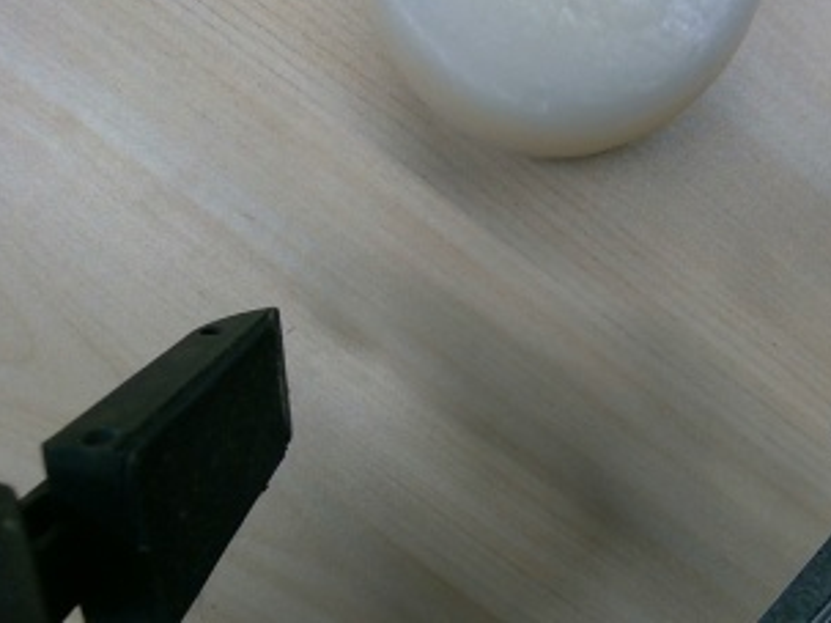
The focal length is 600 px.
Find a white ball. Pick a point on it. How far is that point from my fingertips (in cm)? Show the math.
Where the fingertips would meet: pixel (553, 339), depth ≈ 11.2 cm
White ball: pixel (558, 53), depth ≈ 8.5 cm
Forward = object depth − fingertip depth = 8.5 − 11.2 = -2.7 cm
Right of the fingertips ≈ -0.1 cm
Down from the fingertips ≈ -4.3 cm
Straight-line distance = √(forward² + right² + down²) = √((-2.7)² + (-0.1)² + (-4.3)²) = 5.1 cm
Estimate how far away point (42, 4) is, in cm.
12.0
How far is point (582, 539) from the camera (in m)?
0.136
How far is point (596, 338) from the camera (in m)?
0.131
